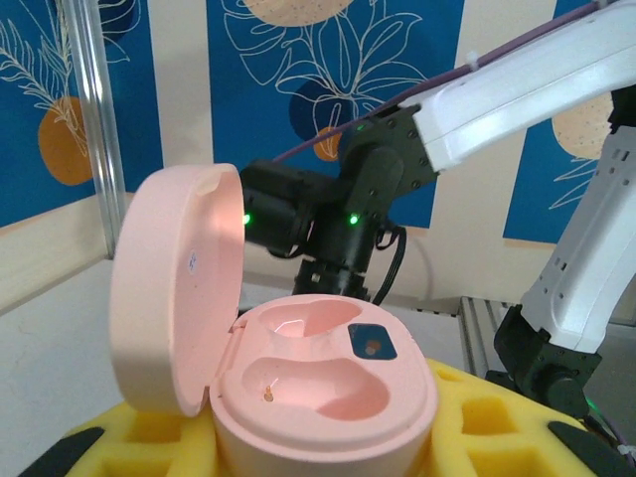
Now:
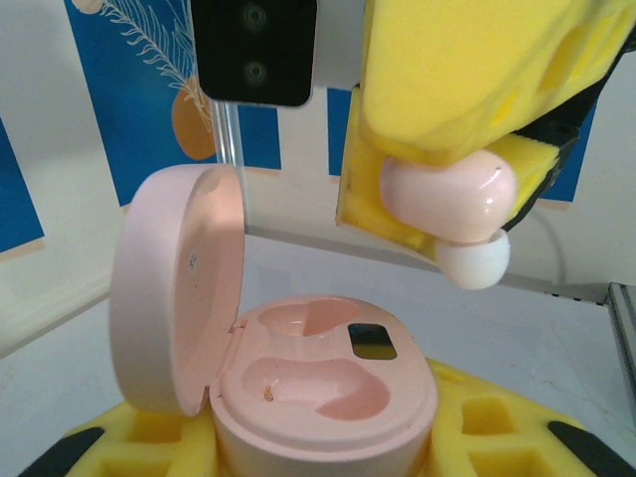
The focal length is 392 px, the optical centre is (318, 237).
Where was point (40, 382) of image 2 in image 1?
out of view
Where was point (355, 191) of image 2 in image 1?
moved
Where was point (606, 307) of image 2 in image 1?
[458, 318]
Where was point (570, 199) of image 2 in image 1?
[427, 226]
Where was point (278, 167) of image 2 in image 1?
hidden
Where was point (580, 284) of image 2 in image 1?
[440, 299]
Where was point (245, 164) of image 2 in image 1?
[127, 190]
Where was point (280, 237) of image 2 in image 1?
hidden
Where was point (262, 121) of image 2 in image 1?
[145, 147]
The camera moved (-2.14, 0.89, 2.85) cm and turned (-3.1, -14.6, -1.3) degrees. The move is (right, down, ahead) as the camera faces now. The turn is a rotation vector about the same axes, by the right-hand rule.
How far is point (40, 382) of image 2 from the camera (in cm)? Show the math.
In image 1: out of view, so can't triangulate
Depth by eye ≈ 46.7 cm
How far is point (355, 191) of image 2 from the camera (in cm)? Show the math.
In image 1: it moved, so can't triangulate
Depth by eye ≈ 6.8 cm
